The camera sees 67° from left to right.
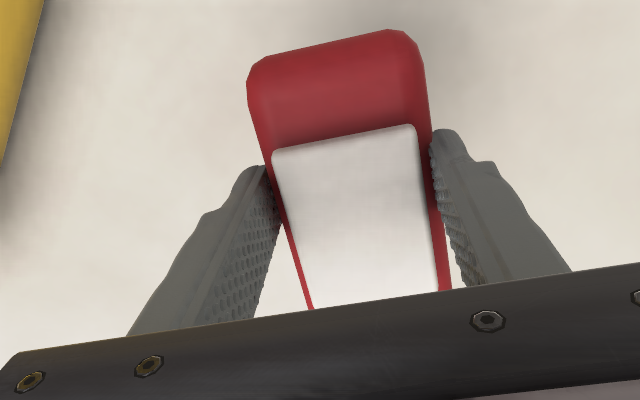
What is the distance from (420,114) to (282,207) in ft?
0.192

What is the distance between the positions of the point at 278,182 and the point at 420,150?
0.048 metres

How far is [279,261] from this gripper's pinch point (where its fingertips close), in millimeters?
140

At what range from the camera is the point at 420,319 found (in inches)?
2.73

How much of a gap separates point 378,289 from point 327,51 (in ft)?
0.280

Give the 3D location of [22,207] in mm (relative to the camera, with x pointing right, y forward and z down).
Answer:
(-188, 306, 5)

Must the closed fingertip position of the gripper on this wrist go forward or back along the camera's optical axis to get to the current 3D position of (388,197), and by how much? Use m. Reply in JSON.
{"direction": "back", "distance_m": 0.026}

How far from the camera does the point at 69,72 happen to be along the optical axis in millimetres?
267

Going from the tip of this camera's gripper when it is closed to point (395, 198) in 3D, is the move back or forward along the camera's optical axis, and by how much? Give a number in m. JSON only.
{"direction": "back", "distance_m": 0.026}

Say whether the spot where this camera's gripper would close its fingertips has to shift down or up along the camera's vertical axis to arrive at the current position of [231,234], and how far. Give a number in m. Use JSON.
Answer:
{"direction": "down", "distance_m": 0.018}

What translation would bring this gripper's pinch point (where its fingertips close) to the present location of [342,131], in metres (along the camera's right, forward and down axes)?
(-0.004, -0.027, -0.014)

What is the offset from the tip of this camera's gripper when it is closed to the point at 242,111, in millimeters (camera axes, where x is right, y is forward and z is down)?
(-55, 85, -41)

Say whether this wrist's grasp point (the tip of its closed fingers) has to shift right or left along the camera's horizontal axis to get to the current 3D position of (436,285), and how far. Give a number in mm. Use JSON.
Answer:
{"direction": "right", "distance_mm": 31}

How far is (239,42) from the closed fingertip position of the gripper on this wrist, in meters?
0.115

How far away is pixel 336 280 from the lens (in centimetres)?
17.6

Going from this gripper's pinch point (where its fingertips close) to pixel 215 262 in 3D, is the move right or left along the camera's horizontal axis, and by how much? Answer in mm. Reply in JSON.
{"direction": "left", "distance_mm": 38}

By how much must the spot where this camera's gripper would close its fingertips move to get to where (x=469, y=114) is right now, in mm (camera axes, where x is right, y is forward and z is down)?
(70, 78, -38)

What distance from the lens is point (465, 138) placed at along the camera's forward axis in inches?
10.59

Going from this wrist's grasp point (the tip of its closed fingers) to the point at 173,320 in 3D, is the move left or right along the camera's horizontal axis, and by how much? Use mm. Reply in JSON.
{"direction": "left", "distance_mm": 43}

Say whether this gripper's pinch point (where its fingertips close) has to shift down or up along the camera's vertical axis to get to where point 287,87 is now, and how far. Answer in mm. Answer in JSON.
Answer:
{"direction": "up", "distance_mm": 27}
